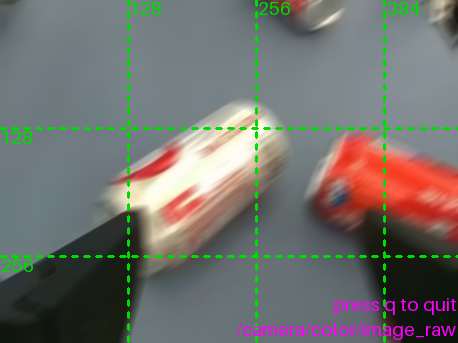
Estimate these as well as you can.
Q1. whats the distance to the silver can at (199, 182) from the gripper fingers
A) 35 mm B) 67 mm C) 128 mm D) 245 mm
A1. C

